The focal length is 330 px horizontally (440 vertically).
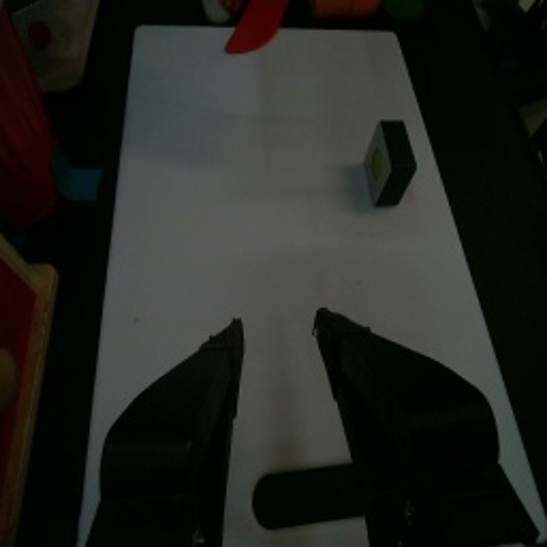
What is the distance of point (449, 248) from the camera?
0.258 meters

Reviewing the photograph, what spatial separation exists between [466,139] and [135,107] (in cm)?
30.1

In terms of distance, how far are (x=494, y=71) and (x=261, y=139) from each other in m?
0.260

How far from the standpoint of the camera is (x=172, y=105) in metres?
0.290

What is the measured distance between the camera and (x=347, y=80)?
0.317 meters

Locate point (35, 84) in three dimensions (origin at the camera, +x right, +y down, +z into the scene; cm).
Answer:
(-15.5, -9.2, 21.0)

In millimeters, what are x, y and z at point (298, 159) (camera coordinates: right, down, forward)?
(19, -73, 278)

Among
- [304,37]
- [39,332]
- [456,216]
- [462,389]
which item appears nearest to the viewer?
[462,389]

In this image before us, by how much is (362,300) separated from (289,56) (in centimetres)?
20.1

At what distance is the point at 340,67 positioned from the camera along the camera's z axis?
323 millimetres

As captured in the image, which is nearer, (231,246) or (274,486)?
(274,486)

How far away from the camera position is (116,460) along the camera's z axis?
0.069m

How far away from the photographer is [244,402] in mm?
207

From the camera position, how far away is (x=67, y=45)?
307 mm

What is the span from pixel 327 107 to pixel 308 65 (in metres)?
0.046

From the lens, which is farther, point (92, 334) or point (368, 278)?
point (368, 278)

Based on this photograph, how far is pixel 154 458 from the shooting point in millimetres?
69

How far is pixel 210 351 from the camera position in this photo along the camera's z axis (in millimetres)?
111

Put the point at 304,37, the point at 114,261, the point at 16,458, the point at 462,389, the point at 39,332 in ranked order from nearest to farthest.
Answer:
the point at 462,389
the point at 16,458
the point at 39,332
the point at 114,261
the point at 304,37

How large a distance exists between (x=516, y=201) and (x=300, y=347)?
21.7 centimetres

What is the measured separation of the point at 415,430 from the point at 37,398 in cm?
21.6

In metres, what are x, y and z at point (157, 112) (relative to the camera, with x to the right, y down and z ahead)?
(-0.103, -0.107, 0.286)

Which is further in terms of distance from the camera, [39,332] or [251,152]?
[251,152]
